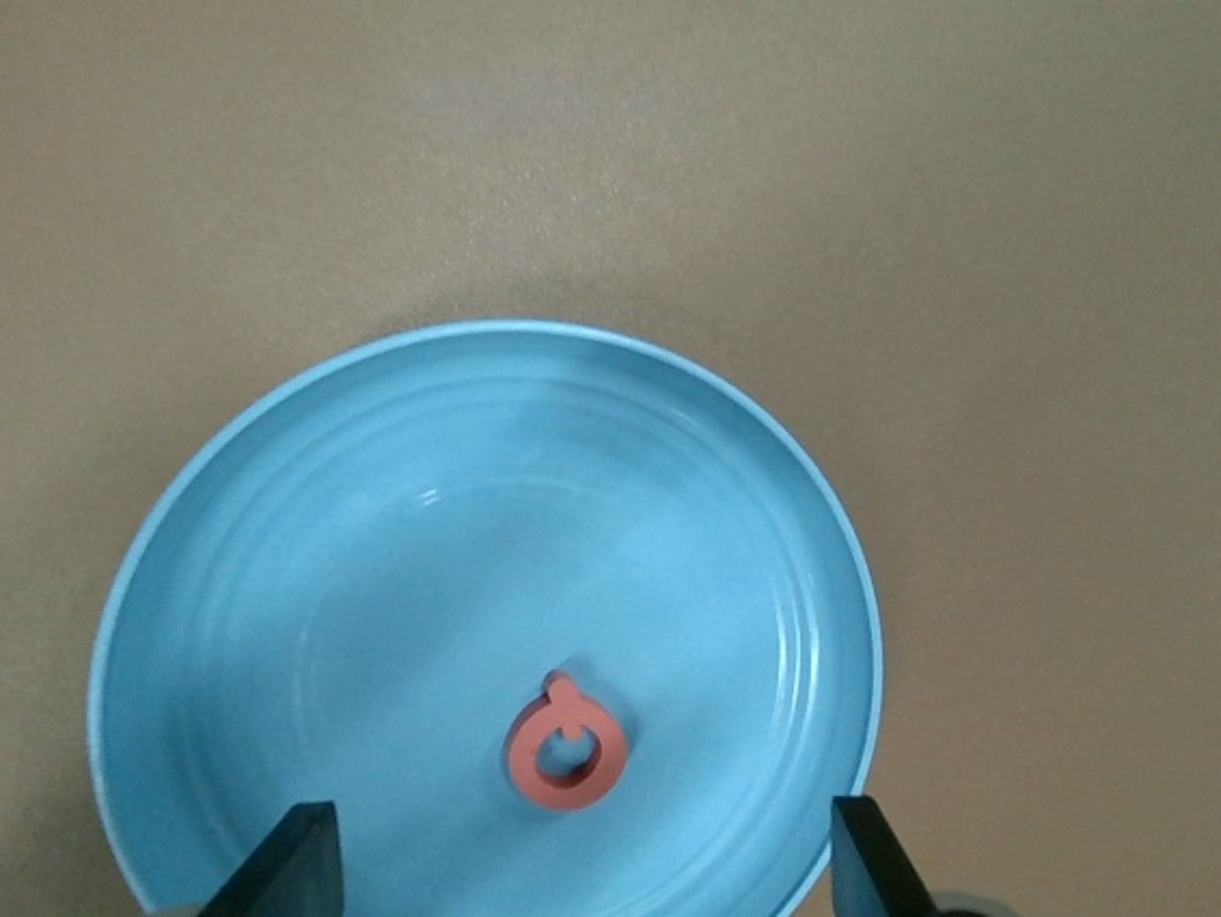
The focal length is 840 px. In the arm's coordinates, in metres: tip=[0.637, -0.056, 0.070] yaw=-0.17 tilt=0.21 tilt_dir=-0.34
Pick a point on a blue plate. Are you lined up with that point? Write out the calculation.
Blue plate: pixel (462, 512)
Going straight down, the gripper lands at: (553, 691)
Error right in the image: about -0.022 m
Error up in the image: about 0.049 m
Image right, in the arm's axes = (cos(yaw), sin(yaw)) = (cos(-0.17), sin(-0.17)) = (0.986, -0.169)
Image up, in the arm's axes = (-sin(yaw), cos(yaw)) = (0.169, 0.986)
Move = error right * image right + error up * image up = -0.022 * (0.986, -0.169) + 0.049 * (0.169, 0.986) = (-0.013, 0.052) m
Goal = tip + move = (0.637, -0.056) + (-0.013, 0.052) = (0.624, -0.004) m
Distance to move = sqrt((-0.013)^2 + 0.052^2) = 0.054 m
Lined up (within 0.02 m)? 0.054 >= 0.02, so no
